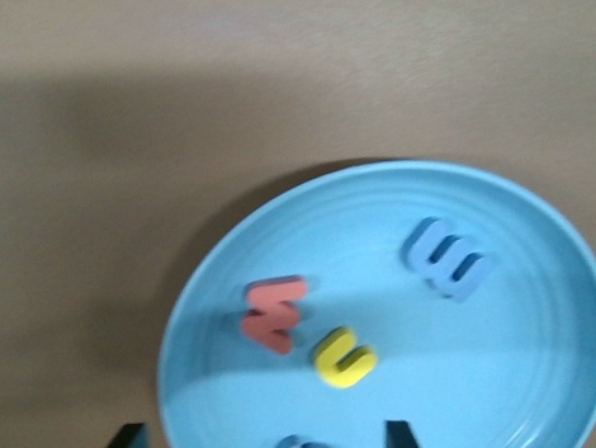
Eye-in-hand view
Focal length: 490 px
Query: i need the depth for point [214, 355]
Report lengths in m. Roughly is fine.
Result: 0.21m.
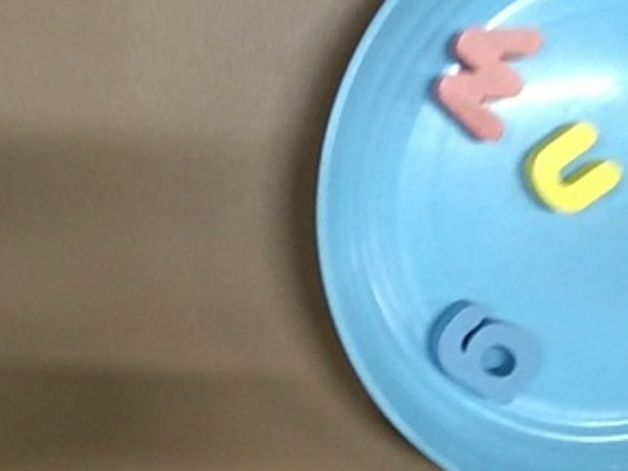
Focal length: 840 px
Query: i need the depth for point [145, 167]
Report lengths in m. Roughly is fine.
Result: 0.25m.
